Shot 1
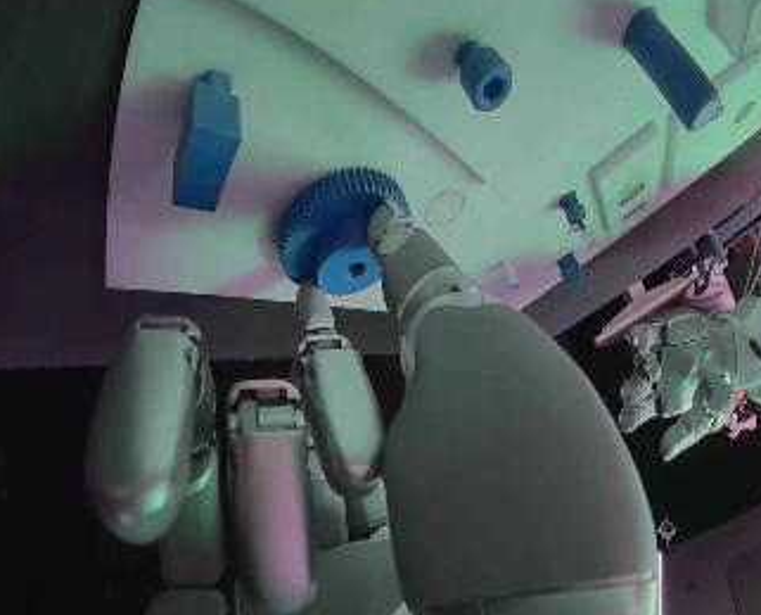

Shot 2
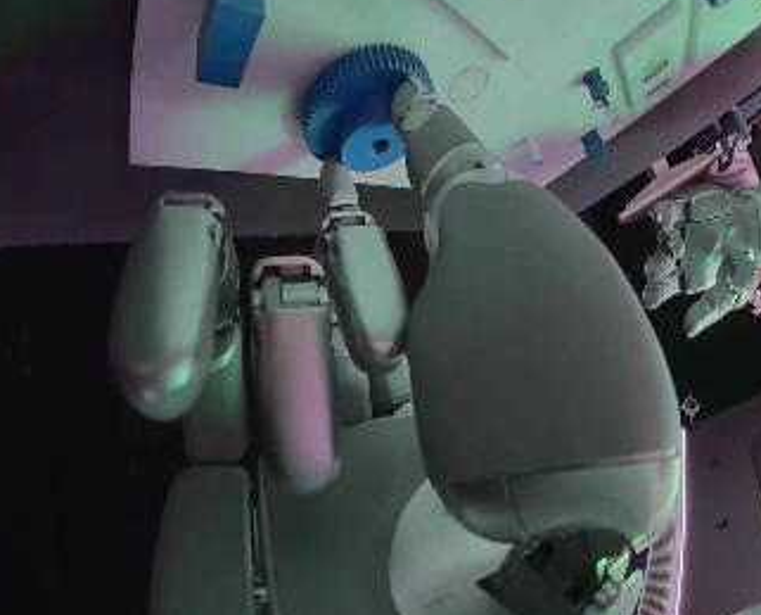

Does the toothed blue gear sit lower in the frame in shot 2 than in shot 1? no
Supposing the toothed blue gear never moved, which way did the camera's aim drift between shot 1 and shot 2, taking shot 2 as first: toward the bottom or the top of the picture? the top
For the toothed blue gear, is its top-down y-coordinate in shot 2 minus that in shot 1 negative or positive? negative
